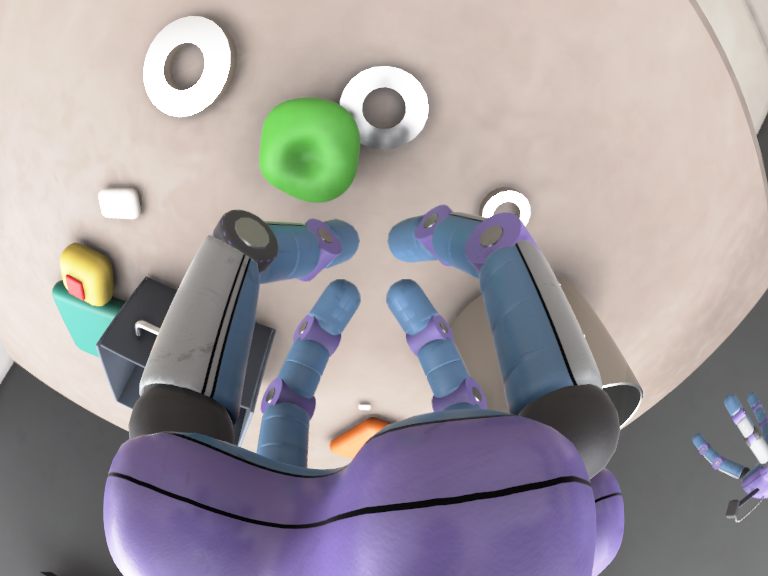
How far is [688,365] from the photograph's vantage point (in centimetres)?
39.4

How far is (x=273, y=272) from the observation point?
101 millimetres

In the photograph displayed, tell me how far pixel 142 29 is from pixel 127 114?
2.54 inches

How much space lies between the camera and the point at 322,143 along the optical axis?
14.4 centimetres

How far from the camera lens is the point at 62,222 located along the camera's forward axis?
19.4 cm

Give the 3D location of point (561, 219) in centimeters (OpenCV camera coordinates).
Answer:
(14.1, -5.4, 21.9)

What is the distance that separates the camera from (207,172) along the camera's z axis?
0.617ft

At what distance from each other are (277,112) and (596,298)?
1.047 ft

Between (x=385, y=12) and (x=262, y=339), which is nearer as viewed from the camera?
(x=385, y=12)

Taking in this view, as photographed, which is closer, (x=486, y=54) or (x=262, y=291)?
(x=486, y=54)

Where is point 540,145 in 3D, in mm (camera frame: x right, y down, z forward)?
(108, -98, 183)

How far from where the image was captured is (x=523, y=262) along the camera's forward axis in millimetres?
79

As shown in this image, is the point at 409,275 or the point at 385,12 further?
the point at 409,275

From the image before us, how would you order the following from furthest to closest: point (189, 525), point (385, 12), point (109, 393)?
1. point (109, 393)
2. point (385, 12)
3. point (189, 525)

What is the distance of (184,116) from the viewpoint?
0.161m

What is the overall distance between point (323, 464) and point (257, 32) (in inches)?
23.61

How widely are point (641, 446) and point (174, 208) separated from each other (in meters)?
1.780

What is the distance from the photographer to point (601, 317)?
11.41 inches

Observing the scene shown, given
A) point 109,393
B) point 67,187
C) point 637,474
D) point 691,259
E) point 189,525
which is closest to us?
point 189,525

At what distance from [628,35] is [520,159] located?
5.46 inches

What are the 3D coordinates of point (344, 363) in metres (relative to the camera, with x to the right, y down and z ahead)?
(-0.041, 0.077, 0.315)

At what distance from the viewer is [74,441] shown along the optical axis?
1.792 ft

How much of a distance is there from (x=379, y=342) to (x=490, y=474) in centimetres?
27.3
